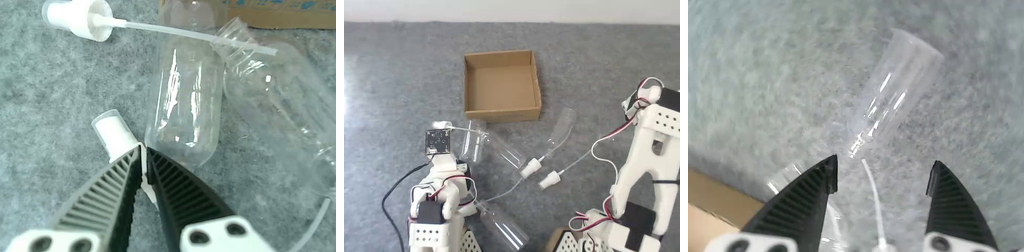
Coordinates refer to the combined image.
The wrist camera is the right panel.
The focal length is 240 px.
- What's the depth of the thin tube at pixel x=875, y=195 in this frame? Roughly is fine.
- Roughly 10 inches.
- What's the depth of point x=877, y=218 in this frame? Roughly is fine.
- Roughly 10 inches.
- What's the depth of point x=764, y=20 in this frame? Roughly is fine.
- Roughly 9 inches.
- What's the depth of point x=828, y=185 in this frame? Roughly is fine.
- Roughly 5 inches.
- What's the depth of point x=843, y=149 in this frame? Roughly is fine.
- Roughly 10 inches.
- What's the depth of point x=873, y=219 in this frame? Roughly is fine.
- Roughly 10 inches.
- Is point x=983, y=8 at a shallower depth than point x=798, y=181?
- Nope.
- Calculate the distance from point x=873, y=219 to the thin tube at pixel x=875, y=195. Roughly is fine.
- My estimate is 1 inch.
